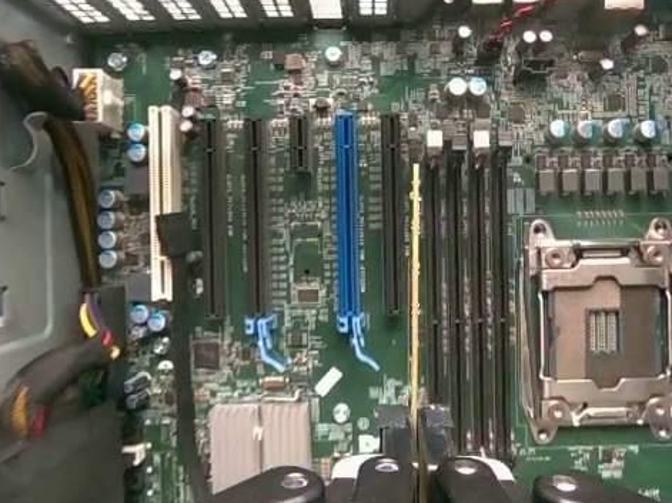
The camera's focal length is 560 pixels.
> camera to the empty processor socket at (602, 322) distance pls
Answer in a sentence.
The distance between the lens and the empty processor socket at (602, 322) is 24.9 centimetres.
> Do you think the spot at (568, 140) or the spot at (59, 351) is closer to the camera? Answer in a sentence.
In the depth comparison of the spot at (568, 140) and the spot at (59, 351), the closer one is the spot at (59, 351).
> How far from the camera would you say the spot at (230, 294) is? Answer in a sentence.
The spot at (230, 294) is at a depth of 26.4 centimetres.
